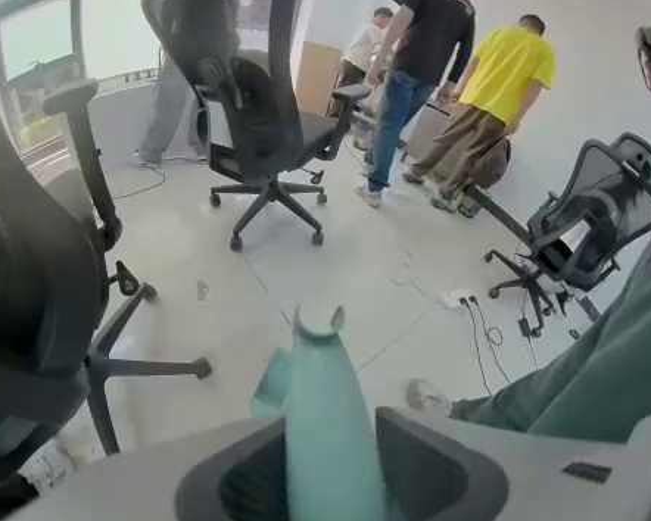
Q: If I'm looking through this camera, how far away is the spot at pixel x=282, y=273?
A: The distance from the camera to the spot at pixel x=282, y=273 is 1.33 m.
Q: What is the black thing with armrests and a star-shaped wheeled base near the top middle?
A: It's an office swivel chair.
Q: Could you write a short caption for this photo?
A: People gathered at the far side of a white-walled office with rolling chairs.
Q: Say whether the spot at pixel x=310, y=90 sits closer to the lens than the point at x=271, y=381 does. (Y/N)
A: N
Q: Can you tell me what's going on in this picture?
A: Several people stand around a bright room with a pale floor and black office chairs, seen from above a teal gripper-like part.
